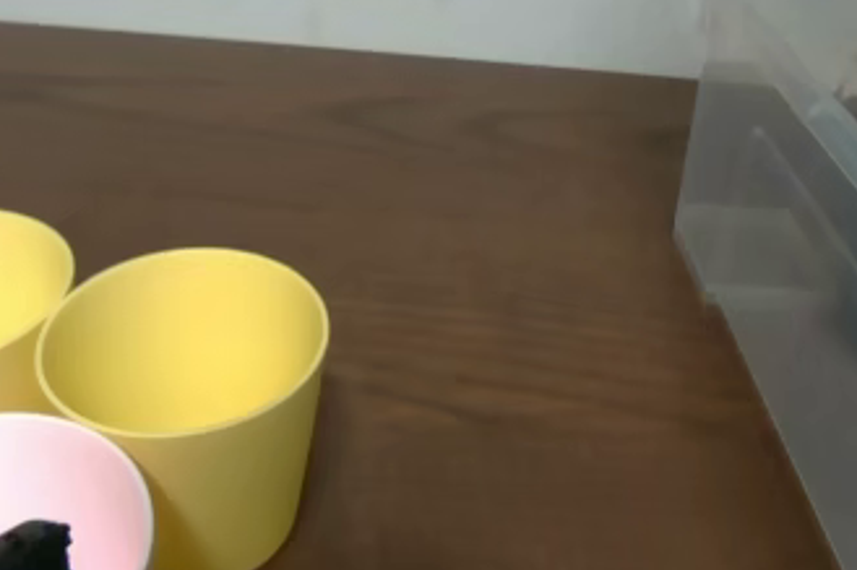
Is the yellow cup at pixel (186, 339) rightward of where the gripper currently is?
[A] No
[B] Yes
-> A
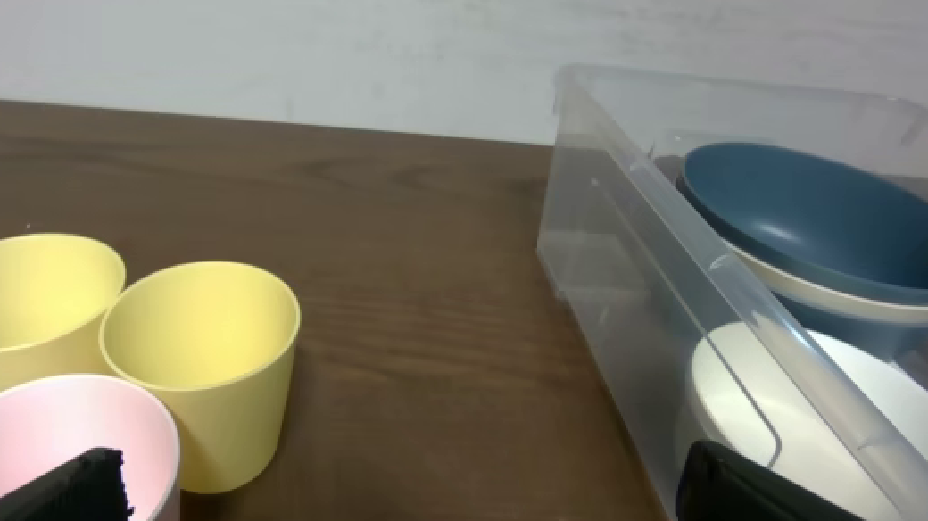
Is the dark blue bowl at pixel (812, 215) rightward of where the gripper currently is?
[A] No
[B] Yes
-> B
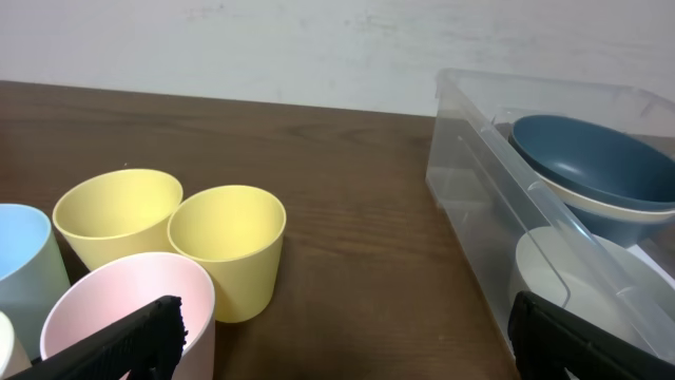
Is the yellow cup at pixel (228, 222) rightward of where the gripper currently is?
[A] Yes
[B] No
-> B
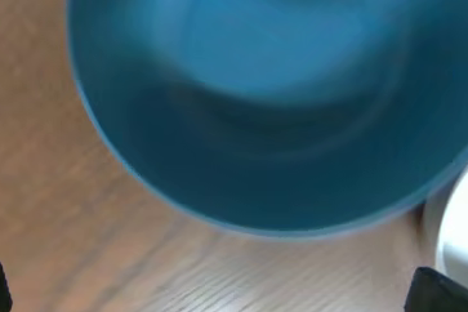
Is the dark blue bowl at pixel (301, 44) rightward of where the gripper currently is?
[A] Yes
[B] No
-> A
